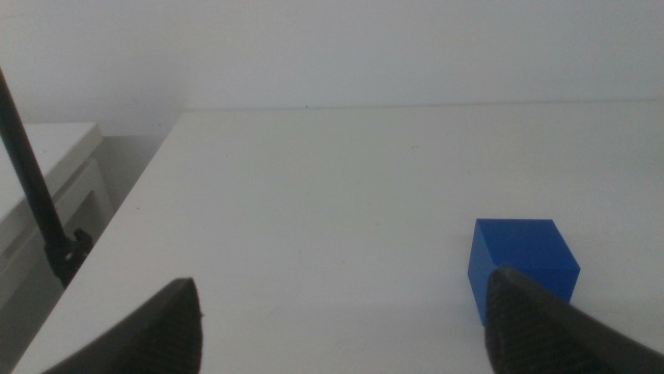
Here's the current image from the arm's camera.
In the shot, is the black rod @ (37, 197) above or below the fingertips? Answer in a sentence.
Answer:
In the shot, the black rod @ (37, 197) is above the fingertips.
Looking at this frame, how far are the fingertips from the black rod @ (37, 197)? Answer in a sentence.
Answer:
The distance from the fingertips to the black rod @ (37, 197) is 410 millimeters.
